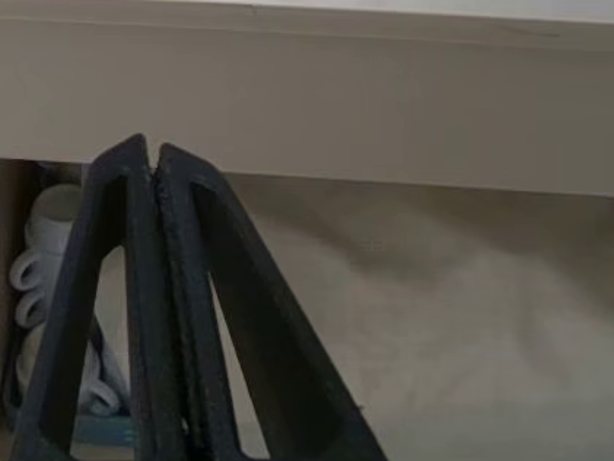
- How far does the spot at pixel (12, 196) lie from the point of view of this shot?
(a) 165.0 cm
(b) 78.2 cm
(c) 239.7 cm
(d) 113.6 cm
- b
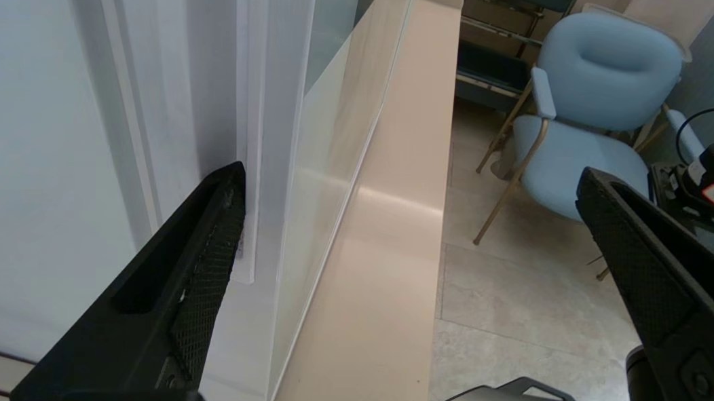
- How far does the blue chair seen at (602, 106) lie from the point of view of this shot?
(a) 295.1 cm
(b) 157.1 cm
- b
